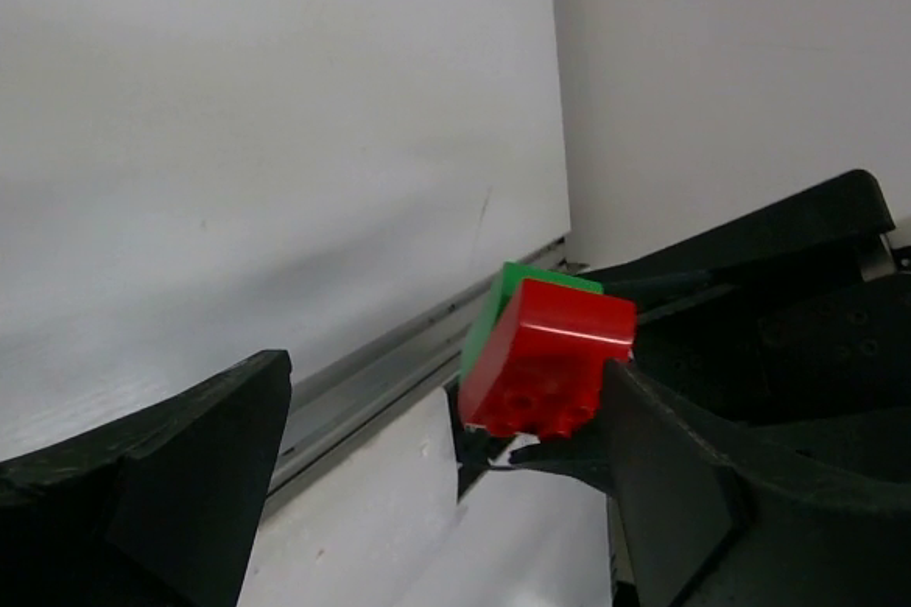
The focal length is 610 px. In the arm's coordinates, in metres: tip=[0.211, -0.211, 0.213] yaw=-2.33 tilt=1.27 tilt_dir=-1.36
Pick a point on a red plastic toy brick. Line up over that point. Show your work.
Red plastic toy brick: at (533, 383)
Spot straight below the gripper: (19, 344)
Error right in the picture ≈ 0.025 m
Error up in the picture ≈ -0.005 m
Picture right, in the arm's axes = (cos(yaw), sin(yaw)) = (cos(-2.33), sin(-2.33)) = (-0.688, -0.725)
Picture up, in the arm's axes = (-sin(yaw), cos(yaw)) = (0.725, -0.688)
Move = error right * picture right + error up * picture up = 0.025 * (-0.688, -0.725) + (-0.005) * (0.725, -0.688) = (-0.021, -0.015) m
New position = tip + move = (0.211, -0.211) + (-0.021, -0.015) = (0.190, -0.226) m
Distance to move = sqrt((-0.021)^2 + (-0.015)^2) = 0.026 m
Lined up before moving (within 0.02 m)? 0.026 >= 0.02, so no
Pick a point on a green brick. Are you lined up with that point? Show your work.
Green brick: at (553, 277)
Spot straight below the gripper: (19, 344)
Error right in the picture ≈ 0.040 m
Error up in the picture ≈ 0.024 m
Picture right, in the arm's axes = (cos(yaw), sin(yaw)) = (cos(-2.33), sin(-2.33)) = (-0.688, -0.725)
Picture up, in the arm's axes = (-sin(yaw), cos(yaw)) = (0.725, -0.688)
Move = error right * picture right + error up * picture up = 0.040 * (-0.688, -0.725) + 0.024 * (0.725, -0.688) = (-0.010, -0.046) m
New position = tip + move = (0.211, -0.211) + (-0.010, -0.046) = (0.201, -0.257) m
Distance to move = sqrt((-0.010)^2 + (-0.046)^2) = 0.047 m
Lined up (within 0.02 m)? 0.047 >= 0.02, so no
